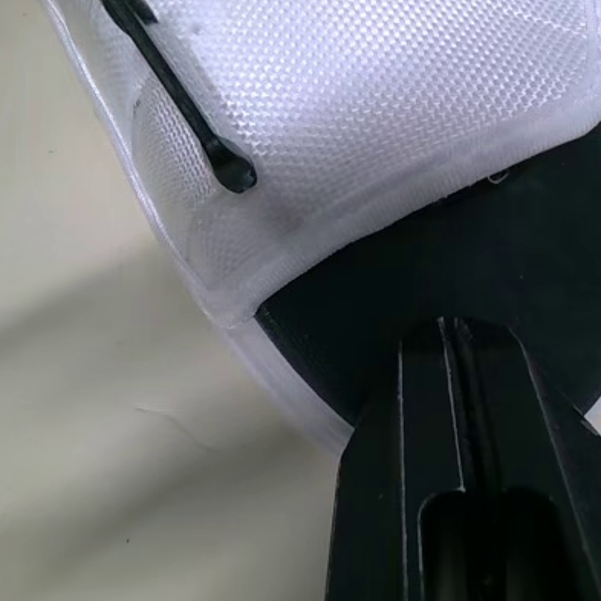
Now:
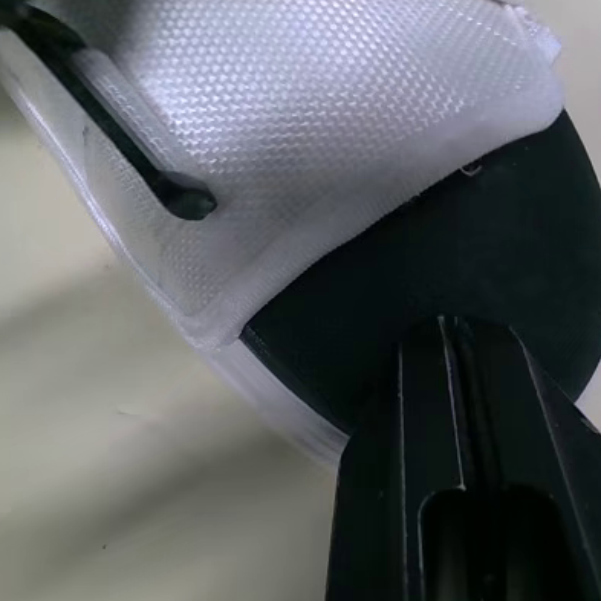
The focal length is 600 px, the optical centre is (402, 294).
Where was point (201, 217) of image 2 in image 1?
[240, 191]
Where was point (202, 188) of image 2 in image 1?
[248, 161]
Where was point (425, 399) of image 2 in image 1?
on the gripper
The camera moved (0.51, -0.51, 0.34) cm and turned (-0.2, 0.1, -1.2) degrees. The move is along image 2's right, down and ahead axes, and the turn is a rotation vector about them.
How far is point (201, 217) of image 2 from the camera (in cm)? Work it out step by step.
Same point in image 1: (240, 191)
Lens distortion: small
Without the rotation = (240, 191) rotated by (0.2, -0.1, 1.2) degrees = (241, 185)
Shift in x = 241 - 201 = 40 px
Pixels from centre = 241 - 402 = -161 px
Depth = (focal length * move right - pixels from centre * move ahead) / shift = (600 * 0.51 - (-161) * 0.34) / 40 = (306 - (-54.74)) / 40 = 360.74 / 40 = 9.0 cm
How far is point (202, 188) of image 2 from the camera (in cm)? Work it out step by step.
Same point in image 1: (248, 161)
Lens distortion: small
Without the rotation = (248, 161) rotated by (0.2, -0.1, 1.2) degrees = (250, 156)
Shift in x = 250 - 202 = 48 px
Pixels from centre = 250 - 402 = -152 px
Depth = (focal length * move right - pixels from centre * move ahead) / shift = (600 * 0.51 - (-152) * 0.34) / 48 = (306 - (-51.68)) / 48 = 357.68 / 48 = 7.5 cm
